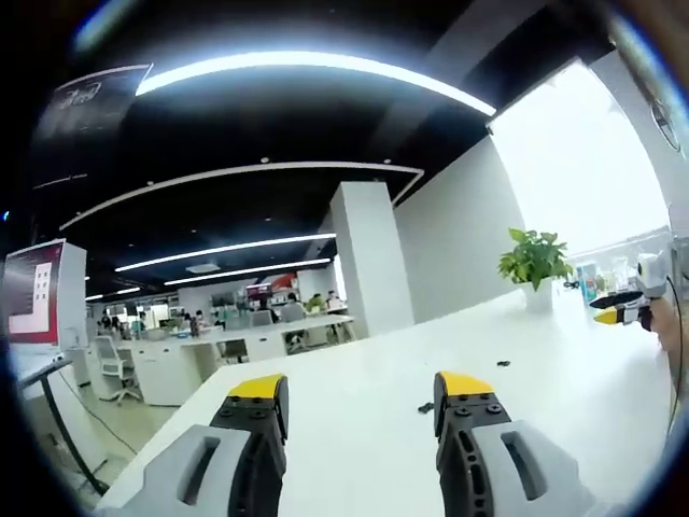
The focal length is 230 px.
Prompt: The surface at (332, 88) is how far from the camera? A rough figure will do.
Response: About 57 inches from the camera.

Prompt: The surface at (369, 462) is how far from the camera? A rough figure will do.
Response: About 9 inches from the camera.

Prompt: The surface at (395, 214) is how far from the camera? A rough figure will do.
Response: About 164 inches from the camera.

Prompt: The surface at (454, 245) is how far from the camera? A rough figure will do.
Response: About 114 inches from the camera.

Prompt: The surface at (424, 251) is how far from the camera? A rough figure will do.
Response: About 138 inches from the camera.

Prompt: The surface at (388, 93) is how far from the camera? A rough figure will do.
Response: About 61 inches from the camera.

